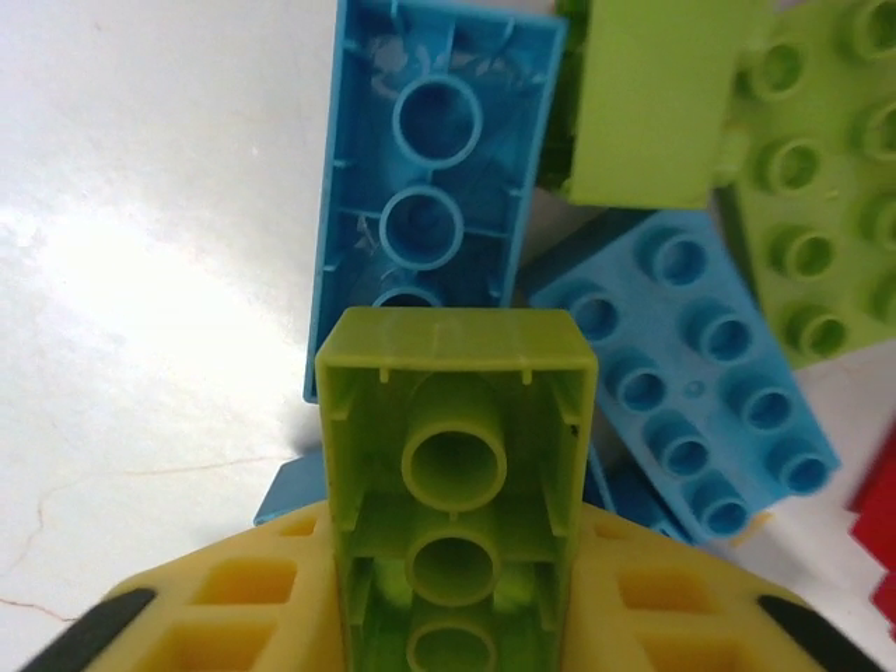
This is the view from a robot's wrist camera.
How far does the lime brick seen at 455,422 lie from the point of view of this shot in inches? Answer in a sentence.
That's 2.5 in.
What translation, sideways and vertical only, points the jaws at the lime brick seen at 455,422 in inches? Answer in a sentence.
Shift it 0.0 in to the right and 1.4 in up.
